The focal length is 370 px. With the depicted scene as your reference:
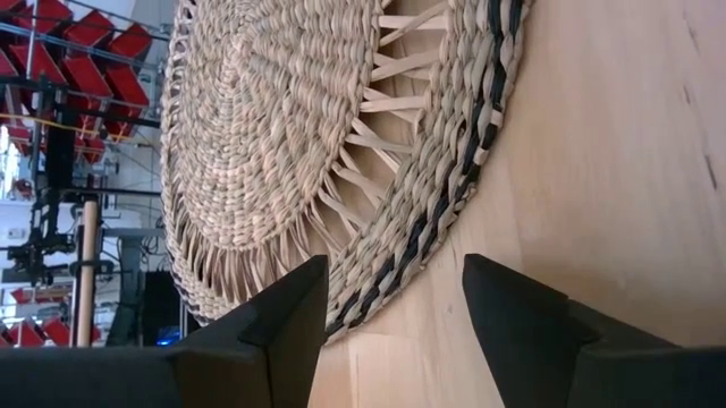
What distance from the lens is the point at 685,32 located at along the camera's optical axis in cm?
7.2

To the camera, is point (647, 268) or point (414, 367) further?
point (414, 367)

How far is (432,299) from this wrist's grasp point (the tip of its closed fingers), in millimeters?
16

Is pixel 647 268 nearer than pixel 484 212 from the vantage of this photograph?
Yes

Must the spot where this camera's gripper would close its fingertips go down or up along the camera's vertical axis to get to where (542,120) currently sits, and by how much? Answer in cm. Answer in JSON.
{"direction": "up", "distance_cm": 4.1}

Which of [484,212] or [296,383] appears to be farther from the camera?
[484,212]

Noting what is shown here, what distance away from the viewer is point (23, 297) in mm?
2059

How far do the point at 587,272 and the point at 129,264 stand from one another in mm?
2653

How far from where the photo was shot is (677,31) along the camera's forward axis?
73 mm

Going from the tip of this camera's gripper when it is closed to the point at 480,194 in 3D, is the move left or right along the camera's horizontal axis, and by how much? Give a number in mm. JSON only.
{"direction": "right", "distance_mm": 22}

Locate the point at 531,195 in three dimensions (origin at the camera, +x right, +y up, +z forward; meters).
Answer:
(0.042, 0.003, 0.093)

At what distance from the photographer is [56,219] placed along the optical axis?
2.108m

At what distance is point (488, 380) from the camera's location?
100mm

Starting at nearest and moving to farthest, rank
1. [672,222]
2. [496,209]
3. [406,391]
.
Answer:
[672,222] → [496,209] → [406,391]

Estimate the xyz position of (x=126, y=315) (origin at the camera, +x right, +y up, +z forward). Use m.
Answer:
(-1.371, -0.618, 2.084)

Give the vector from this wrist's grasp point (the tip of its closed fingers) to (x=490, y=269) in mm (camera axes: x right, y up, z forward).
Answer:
(21, 4, -18)

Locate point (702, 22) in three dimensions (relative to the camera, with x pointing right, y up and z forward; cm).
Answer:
(6.5, 3.6, 7.0)

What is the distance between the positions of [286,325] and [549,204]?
2.67 inches

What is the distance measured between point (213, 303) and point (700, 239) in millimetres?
234

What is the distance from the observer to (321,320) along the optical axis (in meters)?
0.090

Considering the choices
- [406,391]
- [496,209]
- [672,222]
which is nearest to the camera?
[672,222]

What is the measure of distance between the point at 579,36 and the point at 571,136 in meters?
0.024

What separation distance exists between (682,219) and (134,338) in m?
2.483

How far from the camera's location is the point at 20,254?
6.665 feet

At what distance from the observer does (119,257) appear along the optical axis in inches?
87.05

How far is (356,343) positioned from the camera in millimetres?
141
